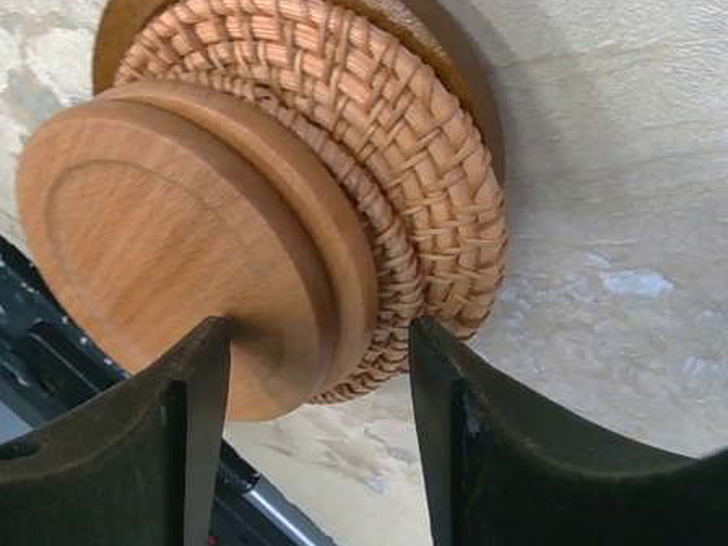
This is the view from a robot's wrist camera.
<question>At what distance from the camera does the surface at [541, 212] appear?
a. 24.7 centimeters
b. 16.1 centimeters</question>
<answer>b</answer>
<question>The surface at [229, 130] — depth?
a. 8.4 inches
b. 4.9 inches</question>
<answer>b</answer>
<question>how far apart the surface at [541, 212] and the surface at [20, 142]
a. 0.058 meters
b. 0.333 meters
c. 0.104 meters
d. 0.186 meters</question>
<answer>d</answer>
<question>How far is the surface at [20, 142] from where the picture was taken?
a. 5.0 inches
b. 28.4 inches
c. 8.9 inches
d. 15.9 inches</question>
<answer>c</answer>
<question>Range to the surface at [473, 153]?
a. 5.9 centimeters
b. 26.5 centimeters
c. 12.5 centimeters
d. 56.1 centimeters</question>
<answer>c</answer>
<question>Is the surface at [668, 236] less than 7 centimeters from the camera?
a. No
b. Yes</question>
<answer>a</answer>
